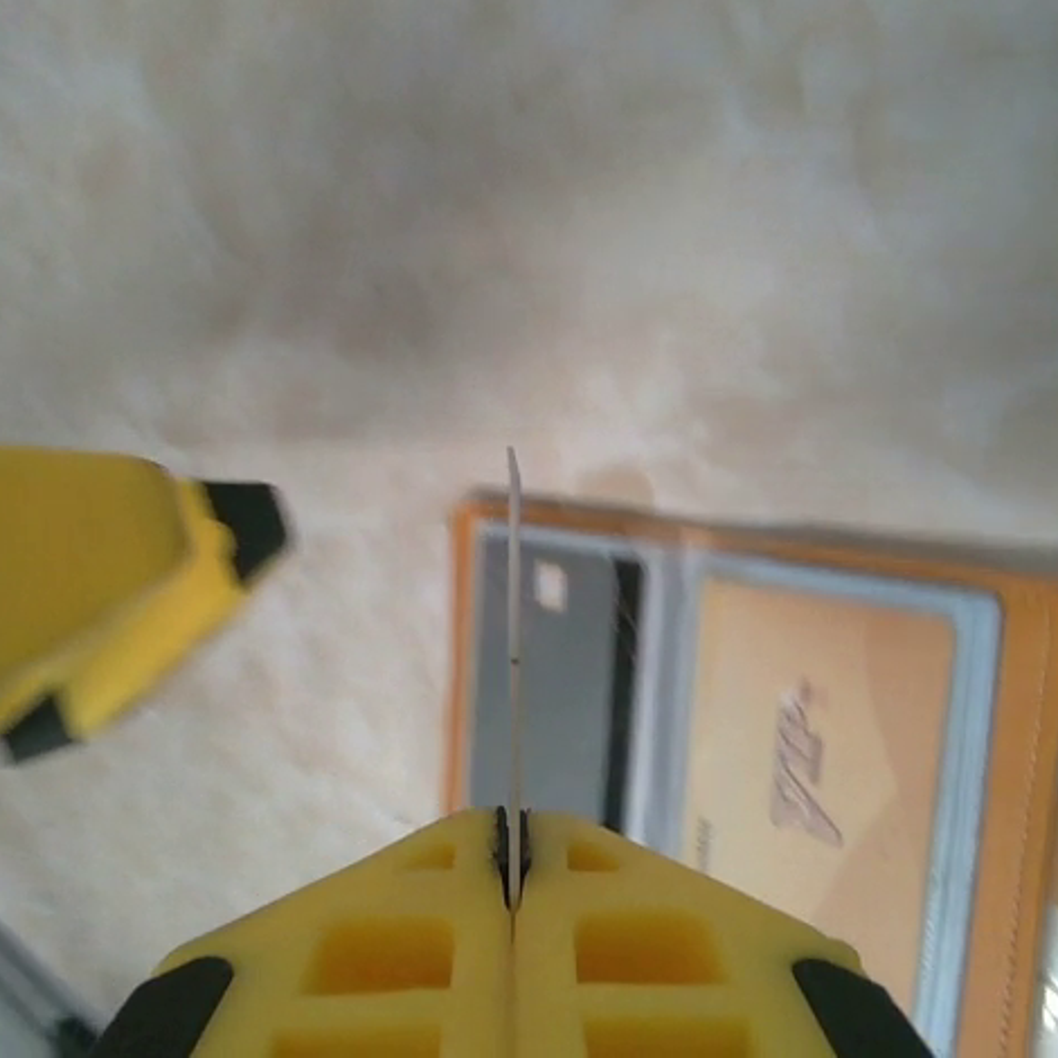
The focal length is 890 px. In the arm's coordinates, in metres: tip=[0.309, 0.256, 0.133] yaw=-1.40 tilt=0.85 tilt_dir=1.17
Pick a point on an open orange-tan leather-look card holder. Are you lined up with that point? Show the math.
Open orange-tan leather-look card holder: at (1025, 698)
Going straight down, the gripper lands at: (901, 695)
Error right in the image ≈ 0.022 m
Error up in the image ≈ 0.002 m
Image right, in the arm's axes = (cos(yaw), sin(yaw)) = (cos(-1.40), sin(-1.40)) = (0.170, -0.985)
Image up, in the arm's axes = (-sin(yaw), cos(yaw)) = (0.985, 0.170)
Move = error right × image right + error up × image up = 0.022 × (0.170, -0.985) + 0.002 × (0.985, 0.170) = (0.006, -0.021) m
Target = tip + move = (0.309, 0.256) + (0.006, -0.021) = (0.315, 0.235) m
Distance to move = √(0.006² + (-0.021)²) = 0.022 m
Lined up (within 0.02 m)? 0.022 ≥ 0.02, so no
